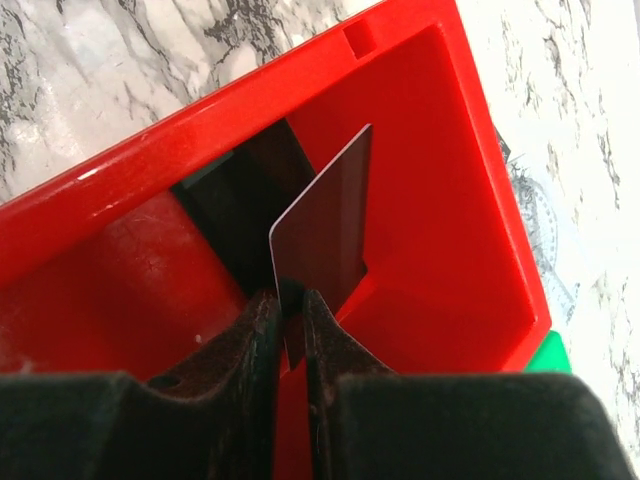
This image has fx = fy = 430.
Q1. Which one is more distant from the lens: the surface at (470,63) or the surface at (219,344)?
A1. the surface at (470,63)

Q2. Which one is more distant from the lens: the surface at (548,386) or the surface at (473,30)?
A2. the surface at (473,30)

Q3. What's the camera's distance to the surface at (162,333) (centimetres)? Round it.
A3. 15 cm

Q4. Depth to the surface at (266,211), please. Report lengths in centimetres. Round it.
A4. 17 cm

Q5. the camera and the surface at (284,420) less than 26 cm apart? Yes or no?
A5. yes

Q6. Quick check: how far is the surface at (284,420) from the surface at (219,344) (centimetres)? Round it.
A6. 8 cm

